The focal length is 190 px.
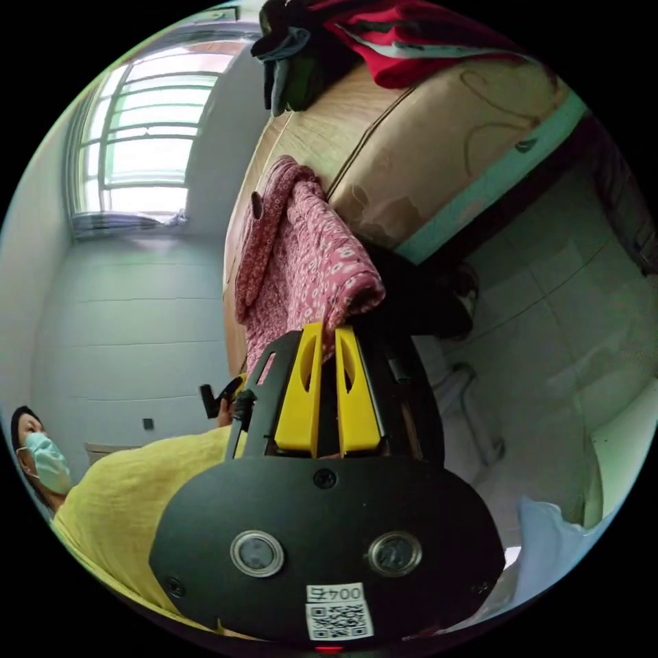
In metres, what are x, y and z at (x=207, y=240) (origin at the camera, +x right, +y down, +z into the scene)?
(-1.676, -1.302, 2.089)

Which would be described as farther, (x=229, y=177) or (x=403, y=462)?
(x=229, y=177)

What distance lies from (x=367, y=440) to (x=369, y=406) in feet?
0.046

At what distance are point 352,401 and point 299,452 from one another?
0.028 meters

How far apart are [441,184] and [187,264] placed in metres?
2.570

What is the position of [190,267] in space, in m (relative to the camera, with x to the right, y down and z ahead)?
(-1.681, -0.822, 1.840)

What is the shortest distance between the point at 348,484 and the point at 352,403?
3.3 centimetres

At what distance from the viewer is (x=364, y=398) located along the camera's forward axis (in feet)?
0.245

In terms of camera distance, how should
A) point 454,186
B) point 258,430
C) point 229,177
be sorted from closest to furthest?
1. point 258,430
2. point 454,186
3. point 229,177

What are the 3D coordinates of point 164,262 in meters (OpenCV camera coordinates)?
(-1.994, -0.892, 1.682)

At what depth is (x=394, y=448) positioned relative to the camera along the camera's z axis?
58mm

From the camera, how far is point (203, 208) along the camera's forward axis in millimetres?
1725

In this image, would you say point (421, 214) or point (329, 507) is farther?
point (421, 214)

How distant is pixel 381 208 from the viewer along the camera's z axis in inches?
10.77

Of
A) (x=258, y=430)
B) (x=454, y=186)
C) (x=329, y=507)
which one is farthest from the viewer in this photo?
(x=454, y=186)

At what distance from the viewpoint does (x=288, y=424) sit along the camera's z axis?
65mm

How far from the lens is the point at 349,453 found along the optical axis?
61 mm

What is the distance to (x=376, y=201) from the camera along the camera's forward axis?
26.7cm

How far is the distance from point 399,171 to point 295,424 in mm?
344

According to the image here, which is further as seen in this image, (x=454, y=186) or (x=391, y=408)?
(x=454, y=186)

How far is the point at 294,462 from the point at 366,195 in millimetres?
351

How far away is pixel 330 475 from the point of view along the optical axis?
4.8 centimetres

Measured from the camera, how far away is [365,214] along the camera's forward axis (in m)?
0.289
